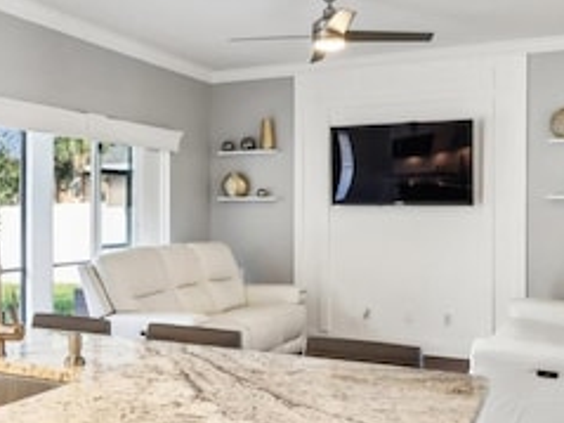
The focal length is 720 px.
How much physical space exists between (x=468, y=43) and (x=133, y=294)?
11.4 feet

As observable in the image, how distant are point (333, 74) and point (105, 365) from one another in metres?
5.32

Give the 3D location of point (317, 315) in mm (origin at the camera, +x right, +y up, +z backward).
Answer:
(304, -982, -6883)

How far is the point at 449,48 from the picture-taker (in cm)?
629

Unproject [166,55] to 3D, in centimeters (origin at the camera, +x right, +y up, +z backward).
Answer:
(-105, 139, -631)

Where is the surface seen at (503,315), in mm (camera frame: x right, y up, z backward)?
(1817, -868, -6277)

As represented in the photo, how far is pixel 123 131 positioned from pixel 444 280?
306cm

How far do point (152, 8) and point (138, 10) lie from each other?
0.12 metres

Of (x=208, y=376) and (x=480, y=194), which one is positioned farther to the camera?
(x=480, y=194)

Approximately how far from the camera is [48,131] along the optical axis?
4807 millimetres

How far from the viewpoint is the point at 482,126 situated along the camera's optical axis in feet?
20.8

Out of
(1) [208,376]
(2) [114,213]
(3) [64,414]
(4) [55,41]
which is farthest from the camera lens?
(2) [114,213]

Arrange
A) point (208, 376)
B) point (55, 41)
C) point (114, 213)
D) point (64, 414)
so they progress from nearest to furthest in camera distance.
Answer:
point (64, 414) → point (208, 376) → point (55, 41) → point (114, 213)

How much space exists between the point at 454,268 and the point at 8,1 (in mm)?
4227

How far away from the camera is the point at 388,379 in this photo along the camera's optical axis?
178cm

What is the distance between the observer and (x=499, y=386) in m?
3.85

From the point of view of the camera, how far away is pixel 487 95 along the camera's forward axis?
248 inches

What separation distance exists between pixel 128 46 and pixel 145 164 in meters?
1.12

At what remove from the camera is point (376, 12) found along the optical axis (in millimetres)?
5144

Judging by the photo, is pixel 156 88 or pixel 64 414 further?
pixel 156 88

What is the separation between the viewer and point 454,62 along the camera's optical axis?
6.38 m

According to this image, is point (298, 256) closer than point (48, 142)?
No

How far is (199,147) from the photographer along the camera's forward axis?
7.06 metres
